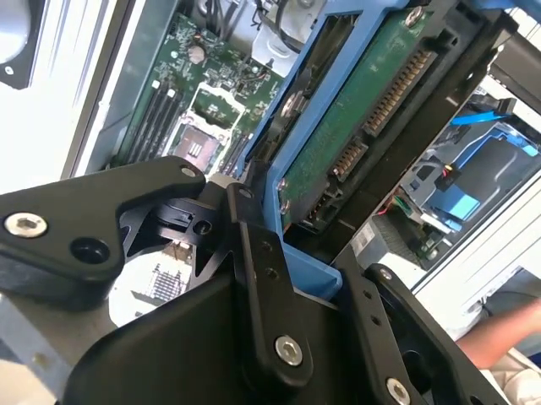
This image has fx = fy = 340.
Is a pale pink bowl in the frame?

nope

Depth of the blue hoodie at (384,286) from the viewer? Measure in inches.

The camera can't see the blue hoodie from here.

Give a pixel on any disk, and its distance along the optical axis in inches.

(363,110), 4.1 inches

How far does the surface at (369,355) lie from the point of view of this shot? Measure in inches.

3.0 inches

